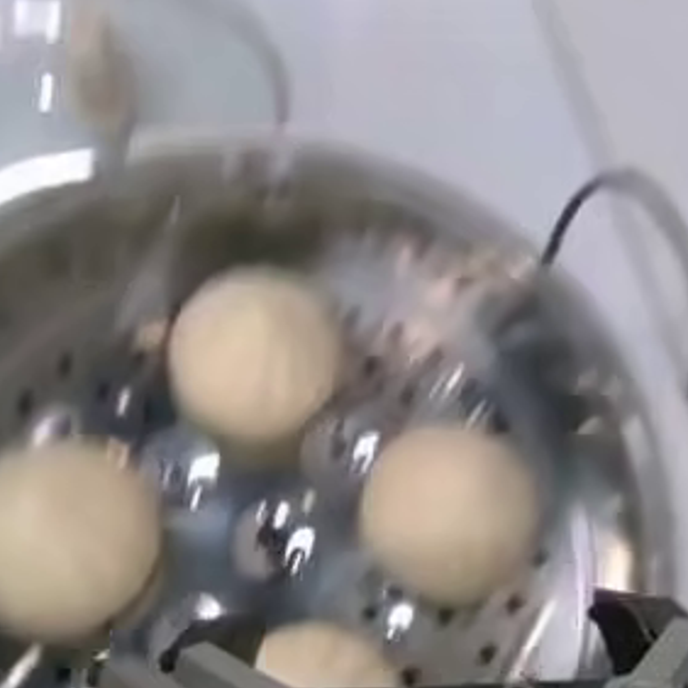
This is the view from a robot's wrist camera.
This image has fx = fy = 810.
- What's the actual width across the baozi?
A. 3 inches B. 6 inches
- A
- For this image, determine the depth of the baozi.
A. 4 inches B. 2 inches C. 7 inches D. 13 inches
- D
